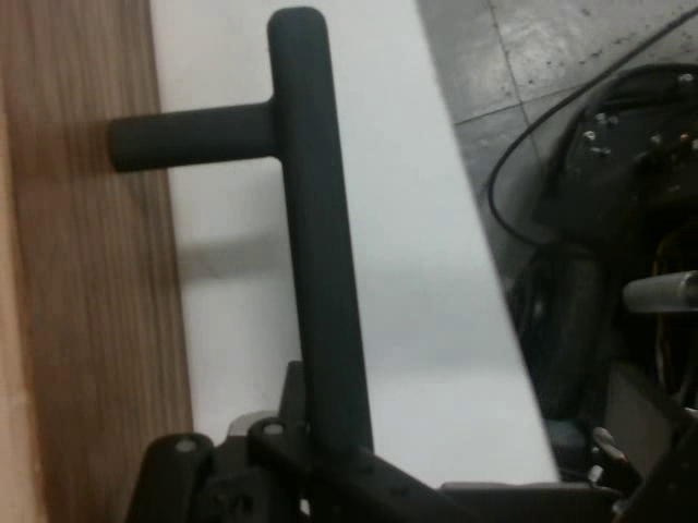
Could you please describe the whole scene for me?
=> A dark, T-shaped bar is held by a black gripper over a white surface with a wood-grain surface along the left. On the right, a tiled floor is visible along with dark equipment and a black cable.
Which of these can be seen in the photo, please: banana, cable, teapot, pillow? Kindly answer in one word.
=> Cable
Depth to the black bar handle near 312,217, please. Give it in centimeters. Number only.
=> 12.9
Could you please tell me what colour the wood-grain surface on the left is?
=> The wood-grain surface on the left is brown.
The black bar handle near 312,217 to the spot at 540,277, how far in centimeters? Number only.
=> 59.0
